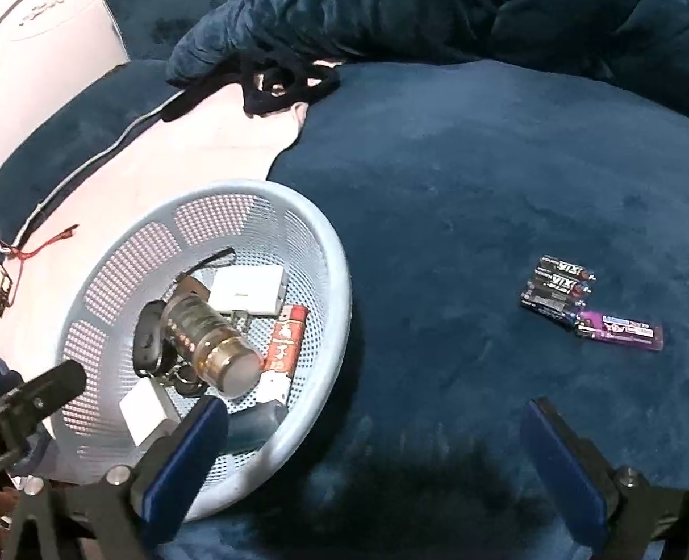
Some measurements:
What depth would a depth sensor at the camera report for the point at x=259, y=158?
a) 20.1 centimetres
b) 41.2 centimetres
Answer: b) 41.2 centimetres
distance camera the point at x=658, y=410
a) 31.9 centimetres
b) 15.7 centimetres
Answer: b) 15.7 centimetres
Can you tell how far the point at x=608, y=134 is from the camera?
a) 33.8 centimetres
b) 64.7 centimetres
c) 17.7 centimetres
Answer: a) 33.8 centimetres
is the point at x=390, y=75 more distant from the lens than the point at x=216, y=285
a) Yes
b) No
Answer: a) Yes
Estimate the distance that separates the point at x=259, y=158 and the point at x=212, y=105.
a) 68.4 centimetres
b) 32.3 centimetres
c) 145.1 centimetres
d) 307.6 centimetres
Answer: b) 32.3 centimetres
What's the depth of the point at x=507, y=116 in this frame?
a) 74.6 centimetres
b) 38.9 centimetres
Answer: b) 38.9 centimetres
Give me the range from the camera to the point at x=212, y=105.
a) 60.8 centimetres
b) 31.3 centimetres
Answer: a) 60.8 centimetres
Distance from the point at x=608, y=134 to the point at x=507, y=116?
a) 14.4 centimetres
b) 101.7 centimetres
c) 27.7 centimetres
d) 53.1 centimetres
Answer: a) 14.4 centimetres
